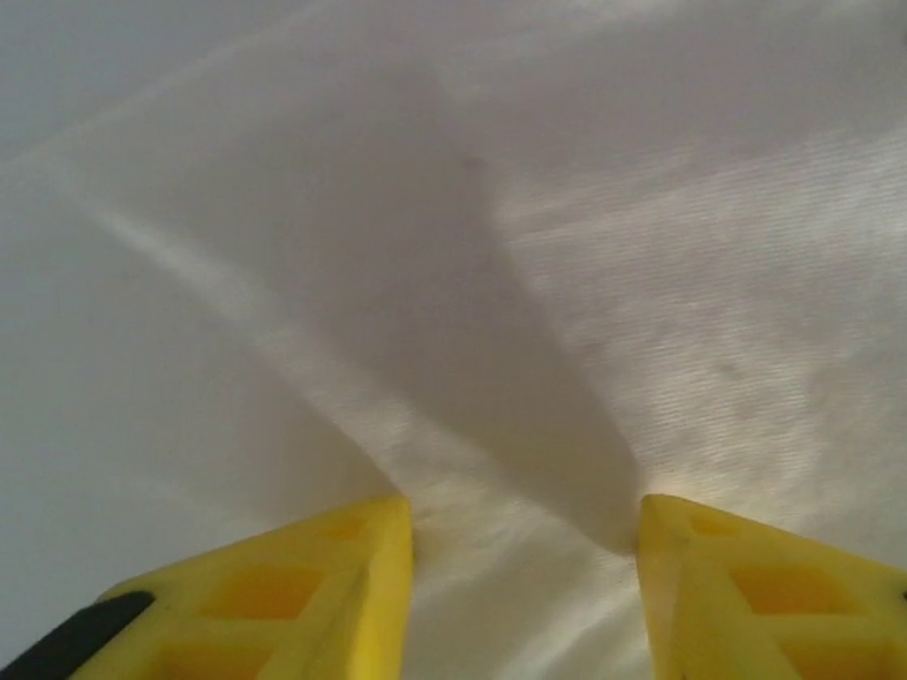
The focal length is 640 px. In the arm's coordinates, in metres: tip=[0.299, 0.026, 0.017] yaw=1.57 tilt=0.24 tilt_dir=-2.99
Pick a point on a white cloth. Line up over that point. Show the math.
White cloth: at (603, 203)
Where the gripper would land: (528, 512)
Error right in the picture ~ 0.010 m
Error up in the picture ~ 0.047 m
Picture right, in the arm's axes = (cos(yaw), sin(yaw)) = (cos(1.57), sin(1.57)) = (0.001, 1.000)
Picture up, in the arm's axes = (-sin(yaw), cos(yaw)) = (-1.000, 0.001)
Move = error right * picture right + error up * picture up = 0.010 * (0.001, 1.000) + 0.047 * (-1.000, 0.001) = (-0.047, 0.010) m
Goal = tip + move = (0.299, 0.026) + (-0.047, 0.010) = (0.252, 0.036) m
Length of the move = sqrt((-0.047)**2 + 0.010**2) = 0.048 m
Lined up to begin with (within 0.02 m)? 0.048 >= 0.02, so no
